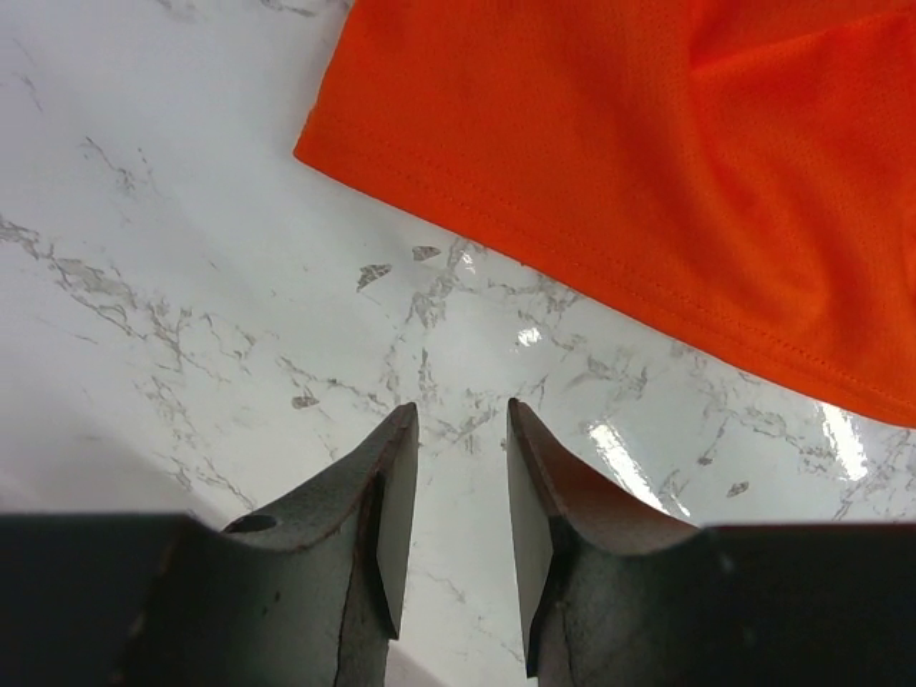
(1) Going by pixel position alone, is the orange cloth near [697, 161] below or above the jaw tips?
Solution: above
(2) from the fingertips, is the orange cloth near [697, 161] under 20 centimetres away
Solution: yes
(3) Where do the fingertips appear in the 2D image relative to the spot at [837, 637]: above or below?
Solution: above
